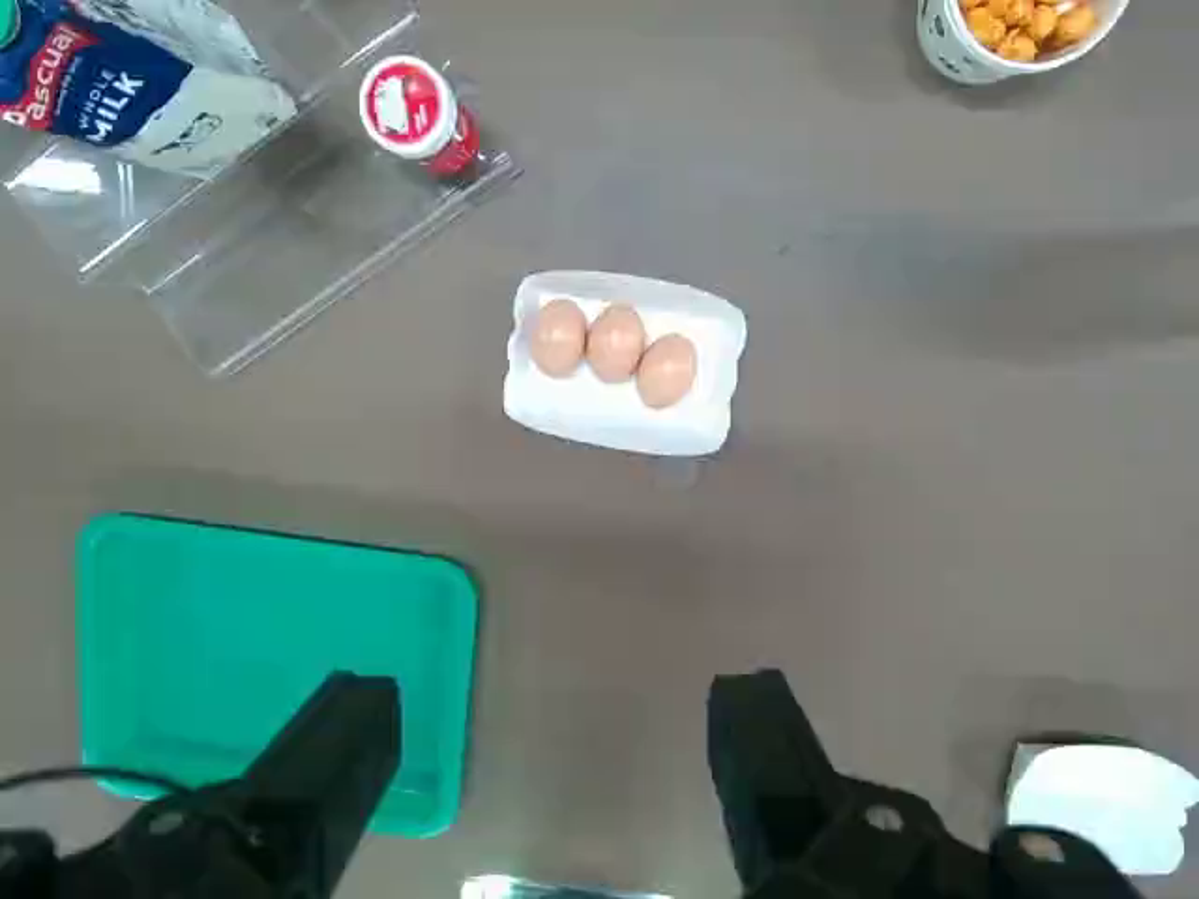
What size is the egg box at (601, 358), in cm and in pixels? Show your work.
Real size ≈ 17.5 cm
Endpoints: (509, 343), (736, 380)
Size in the image = √((736 − 509)² + (380 − 343)²) = 230 px
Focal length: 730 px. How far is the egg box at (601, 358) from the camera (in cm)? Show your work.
Depth = focal length × real size ÷ size in the image = 730 × 17.5 ÷ 230 = 55.5 cm
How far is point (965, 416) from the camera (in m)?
0.57
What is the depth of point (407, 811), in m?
0.64
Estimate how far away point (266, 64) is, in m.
0.53
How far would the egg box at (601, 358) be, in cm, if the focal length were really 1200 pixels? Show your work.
Depth = focal length × real size ÷ size in the image = 1200 × 17.5 ÷ 230 = 91.3 cm
